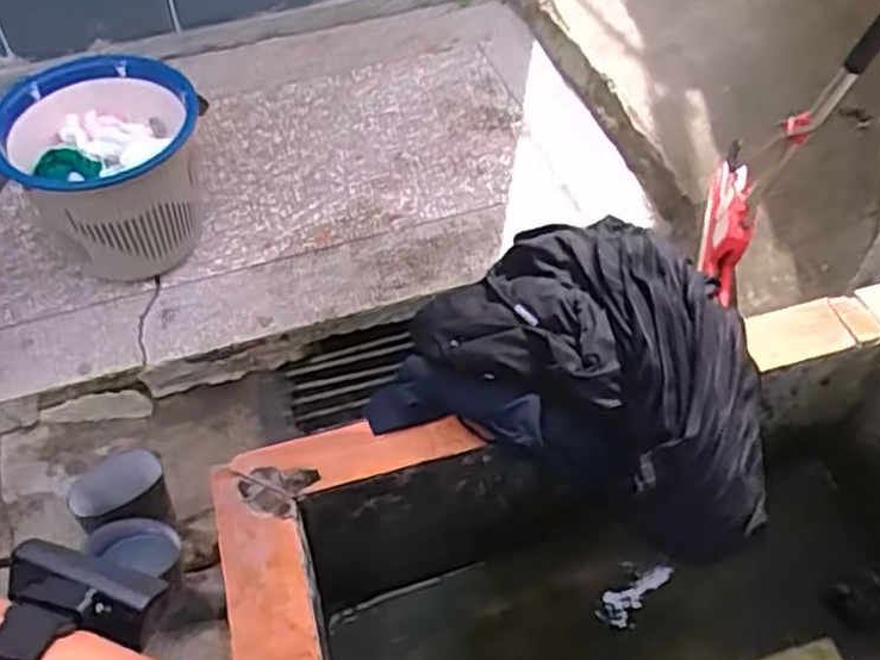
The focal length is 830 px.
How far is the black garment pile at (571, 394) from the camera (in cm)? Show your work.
Edge pixels: (408, 326), (764, 476)
True size ≈ 31.8 cm
Size in pixels = √((764 − 408)² + (476 − 326)²) = 386 px
Distance = focal length × true size / size in pixels = 830 × 31.8 / 386 = 68.4 cm
